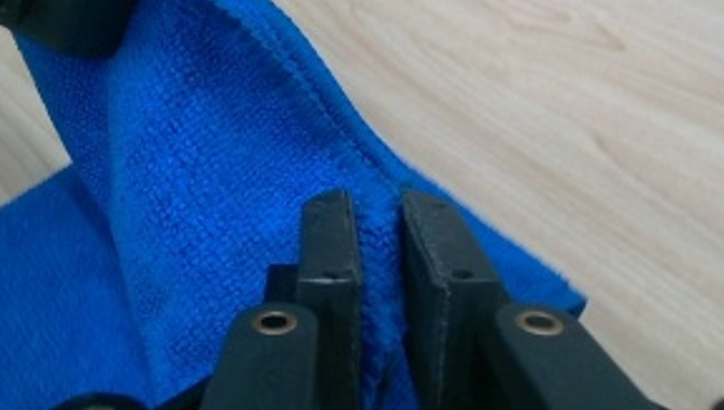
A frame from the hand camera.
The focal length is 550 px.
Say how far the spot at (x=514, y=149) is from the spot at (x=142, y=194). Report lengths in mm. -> About 130 millimeters
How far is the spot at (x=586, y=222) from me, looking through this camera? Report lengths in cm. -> About 17.6 centimeters
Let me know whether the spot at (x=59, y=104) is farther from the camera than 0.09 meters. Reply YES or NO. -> YES
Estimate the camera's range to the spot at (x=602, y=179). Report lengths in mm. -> About 186 millimeters
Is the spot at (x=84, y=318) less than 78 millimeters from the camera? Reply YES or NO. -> NO
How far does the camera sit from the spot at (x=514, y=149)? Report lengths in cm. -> About 19.4 centimeters
